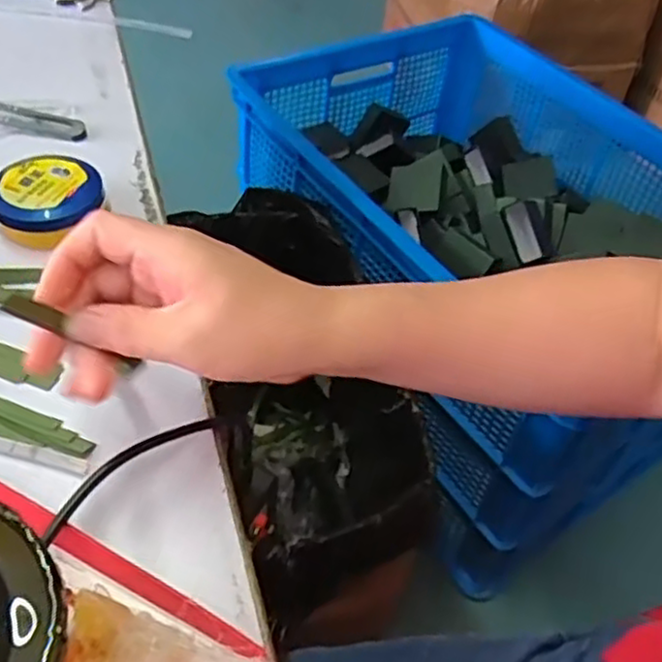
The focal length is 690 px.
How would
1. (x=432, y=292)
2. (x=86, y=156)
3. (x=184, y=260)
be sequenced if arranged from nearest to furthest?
(x=184, y=260)
(x=432, y=292)
(x=86, y=156)

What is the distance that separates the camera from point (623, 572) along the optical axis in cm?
112.2

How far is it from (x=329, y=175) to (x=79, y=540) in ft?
2.250

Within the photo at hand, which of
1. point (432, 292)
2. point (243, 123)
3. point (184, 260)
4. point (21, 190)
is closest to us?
point (184, 260)

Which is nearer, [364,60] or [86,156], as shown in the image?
[86,156]

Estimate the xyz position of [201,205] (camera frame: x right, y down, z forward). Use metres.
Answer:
(-0.547, -0.535, 2.895)

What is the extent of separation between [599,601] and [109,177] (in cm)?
99.5

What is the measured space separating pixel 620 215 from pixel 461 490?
56.3cm

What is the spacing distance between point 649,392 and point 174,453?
255 millimetres

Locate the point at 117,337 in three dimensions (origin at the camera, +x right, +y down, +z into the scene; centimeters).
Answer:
(-9.5, 0.2, 31.3)

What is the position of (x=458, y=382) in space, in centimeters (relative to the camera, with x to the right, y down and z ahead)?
(6.7, 2.6, 36.4)

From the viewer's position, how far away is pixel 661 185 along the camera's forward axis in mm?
1100

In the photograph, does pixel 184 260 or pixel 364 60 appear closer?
pixel 184 260

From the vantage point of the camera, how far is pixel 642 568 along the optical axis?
3.680 feet

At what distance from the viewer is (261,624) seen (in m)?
0.332

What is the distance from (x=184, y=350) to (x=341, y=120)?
1.055 meters

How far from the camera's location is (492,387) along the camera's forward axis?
0.367 metres

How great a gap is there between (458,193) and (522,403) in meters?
0.883

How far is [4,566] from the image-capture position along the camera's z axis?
0.855 feet

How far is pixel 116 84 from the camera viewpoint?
618 millimetres

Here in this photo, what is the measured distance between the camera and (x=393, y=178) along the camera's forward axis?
117.0cm

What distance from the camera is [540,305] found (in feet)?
1.174
